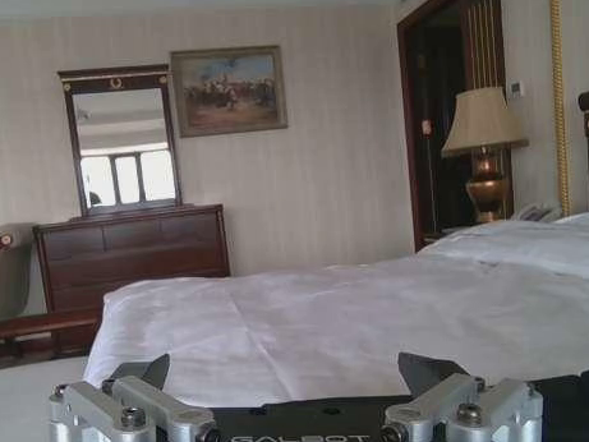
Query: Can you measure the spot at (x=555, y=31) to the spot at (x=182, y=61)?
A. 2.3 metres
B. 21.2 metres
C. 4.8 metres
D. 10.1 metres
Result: A
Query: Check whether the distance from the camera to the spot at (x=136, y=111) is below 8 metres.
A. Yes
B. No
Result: A
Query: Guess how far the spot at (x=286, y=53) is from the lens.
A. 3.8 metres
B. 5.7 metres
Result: A
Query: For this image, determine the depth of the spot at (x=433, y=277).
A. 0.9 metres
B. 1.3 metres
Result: B
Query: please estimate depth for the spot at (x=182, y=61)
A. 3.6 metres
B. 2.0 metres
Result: A
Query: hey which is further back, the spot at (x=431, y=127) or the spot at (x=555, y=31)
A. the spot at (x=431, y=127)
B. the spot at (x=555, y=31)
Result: A
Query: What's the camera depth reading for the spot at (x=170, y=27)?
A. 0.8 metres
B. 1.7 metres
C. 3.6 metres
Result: C
